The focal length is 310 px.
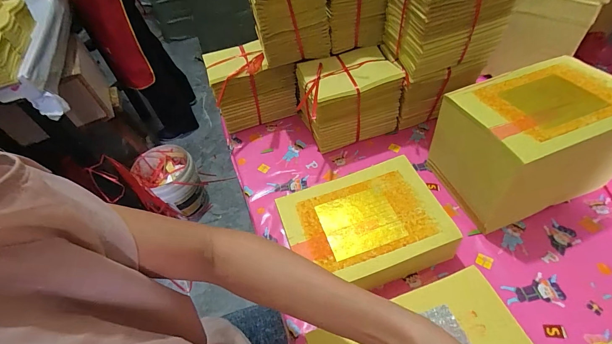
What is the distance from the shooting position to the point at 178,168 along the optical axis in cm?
136.5

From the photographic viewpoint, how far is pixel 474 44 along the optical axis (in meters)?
0.504

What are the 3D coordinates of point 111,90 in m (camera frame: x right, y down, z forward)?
(-0.821, -0.344, 1.292)

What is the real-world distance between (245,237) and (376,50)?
0.442 meters

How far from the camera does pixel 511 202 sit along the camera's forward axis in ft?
1.541

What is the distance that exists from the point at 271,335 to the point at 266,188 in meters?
0.270

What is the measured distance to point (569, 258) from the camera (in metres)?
0.444

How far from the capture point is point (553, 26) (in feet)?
1.758

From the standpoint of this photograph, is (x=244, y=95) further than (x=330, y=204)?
Yes

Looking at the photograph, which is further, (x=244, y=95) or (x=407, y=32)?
(x=244, y=95)

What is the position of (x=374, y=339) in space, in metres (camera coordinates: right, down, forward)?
(0.056, 0.136, 0.250)

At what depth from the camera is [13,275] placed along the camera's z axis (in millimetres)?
173

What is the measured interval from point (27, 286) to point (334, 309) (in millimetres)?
213

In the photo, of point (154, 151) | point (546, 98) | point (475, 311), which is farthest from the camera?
point (154, 151)

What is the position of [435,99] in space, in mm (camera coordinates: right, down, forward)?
(246, -139, 584)

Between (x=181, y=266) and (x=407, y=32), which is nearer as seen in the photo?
(x=181, y=266)

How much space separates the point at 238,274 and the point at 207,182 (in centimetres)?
134.2

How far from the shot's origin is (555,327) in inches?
15.43

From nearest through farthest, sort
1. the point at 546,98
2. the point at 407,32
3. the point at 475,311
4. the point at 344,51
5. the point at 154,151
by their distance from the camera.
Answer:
the point at 475,311 → the point at 546,98 → the point at 407,32 → the point at 344,51 → the point at 154,151

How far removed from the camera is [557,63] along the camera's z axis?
1.555 ft

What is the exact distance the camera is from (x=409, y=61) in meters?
0.513

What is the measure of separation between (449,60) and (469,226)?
27.5cm

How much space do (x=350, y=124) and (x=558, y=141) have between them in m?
0.306
